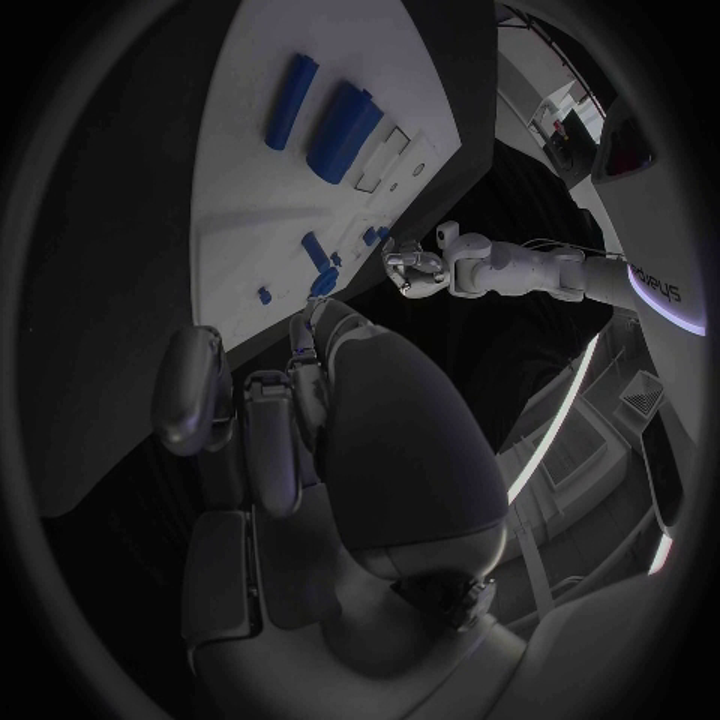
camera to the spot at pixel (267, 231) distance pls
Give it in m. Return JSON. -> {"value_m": 0.156}
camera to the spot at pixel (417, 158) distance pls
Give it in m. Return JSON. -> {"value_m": 0.221}
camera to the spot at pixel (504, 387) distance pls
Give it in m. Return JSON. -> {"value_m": 0.823}
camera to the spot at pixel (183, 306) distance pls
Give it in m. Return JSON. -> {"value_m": 0.157}
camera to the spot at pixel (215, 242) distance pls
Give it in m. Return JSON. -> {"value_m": 0.119}
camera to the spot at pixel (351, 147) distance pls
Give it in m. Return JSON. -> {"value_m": 0.117}
